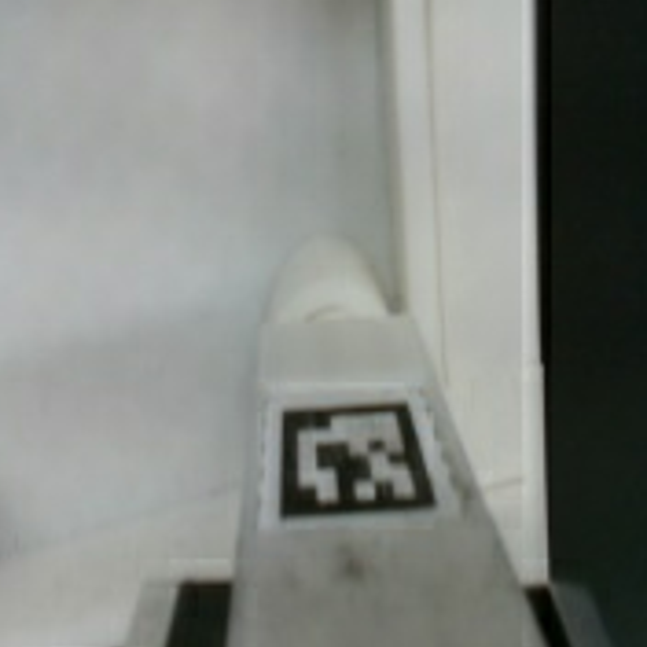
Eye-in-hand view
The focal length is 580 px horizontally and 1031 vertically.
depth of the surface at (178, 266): 16.1 centimeters.
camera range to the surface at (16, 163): 15.7 centimeters.
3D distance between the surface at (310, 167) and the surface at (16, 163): 7.9 centimeters.
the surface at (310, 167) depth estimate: 15.7 centimeters.
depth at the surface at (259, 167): 15.7 centimeters.
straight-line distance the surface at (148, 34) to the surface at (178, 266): 3.5 centimeters.
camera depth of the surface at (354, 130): 15.5 centimeters.
